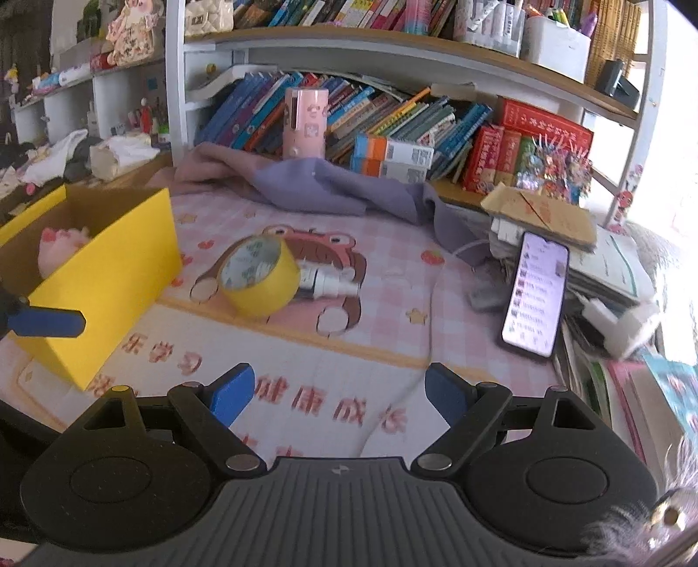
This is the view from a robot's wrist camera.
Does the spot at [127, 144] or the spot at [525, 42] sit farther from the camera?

the spot at [127, 144]

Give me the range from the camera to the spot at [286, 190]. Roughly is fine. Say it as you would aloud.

five hundred nine millimetres

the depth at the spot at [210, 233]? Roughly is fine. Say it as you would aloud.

four hundred sixty-six millimetres

